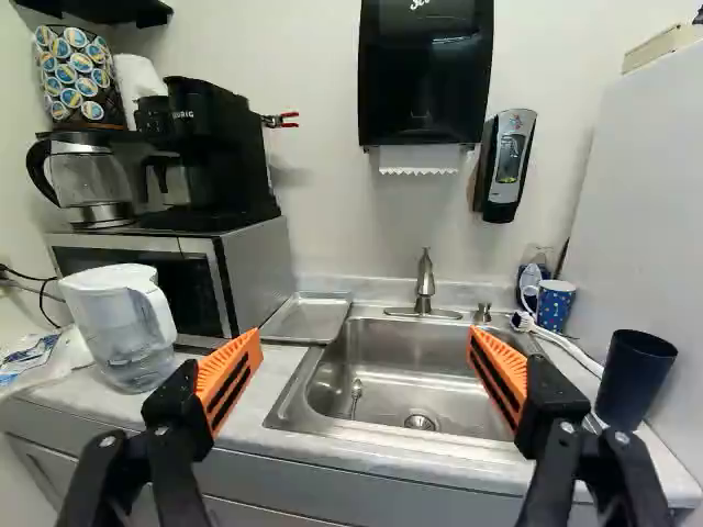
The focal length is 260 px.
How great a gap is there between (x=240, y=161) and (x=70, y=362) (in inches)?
25.71

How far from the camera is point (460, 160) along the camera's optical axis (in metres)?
0.652

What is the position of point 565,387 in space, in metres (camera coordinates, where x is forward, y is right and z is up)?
(0.114, 0.089, -0.049)

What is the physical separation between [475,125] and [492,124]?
180 millimetres

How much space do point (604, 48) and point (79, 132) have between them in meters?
1.322

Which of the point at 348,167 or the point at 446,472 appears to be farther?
the point at 348,167

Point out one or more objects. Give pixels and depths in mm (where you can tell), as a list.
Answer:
- water pitcher (122, 327)
- blue dotted mug (556, 305): 729 mm
- sink (363, 428): 482 mm
- microwave (256, 275): 732 mm
- faucet (426, 288): 630 mm
- shallow metal tray (309, 321): 837 mm

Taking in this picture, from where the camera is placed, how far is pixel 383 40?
1.816ft

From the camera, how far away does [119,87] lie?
748 mm

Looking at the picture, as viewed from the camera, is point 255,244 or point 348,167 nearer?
point 255,244

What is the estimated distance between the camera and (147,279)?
1.692 feet

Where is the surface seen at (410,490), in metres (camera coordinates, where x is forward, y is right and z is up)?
(0.441, 0.082, -0.365)

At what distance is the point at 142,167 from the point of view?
641 millimetres

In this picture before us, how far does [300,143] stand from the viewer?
0.859 m

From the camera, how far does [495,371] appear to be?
0.141 meters

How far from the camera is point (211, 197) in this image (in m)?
0.696

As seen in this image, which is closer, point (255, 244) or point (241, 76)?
point (255, 244)

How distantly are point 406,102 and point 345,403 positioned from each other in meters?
0.809
